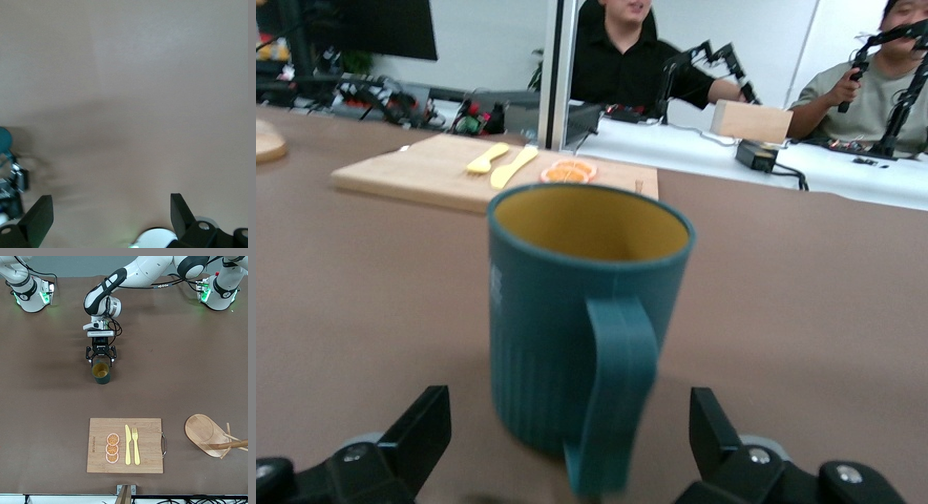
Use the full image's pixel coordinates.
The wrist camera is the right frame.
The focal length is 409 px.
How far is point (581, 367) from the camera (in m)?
0.14
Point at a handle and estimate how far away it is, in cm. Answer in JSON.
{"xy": [616, 394], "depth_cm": 12.4}
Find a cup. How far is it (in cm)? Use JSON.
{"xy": [560, 315], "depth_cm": 13.5}
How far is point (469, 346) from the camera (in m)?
0.22
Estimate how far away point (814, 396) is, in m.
0.22
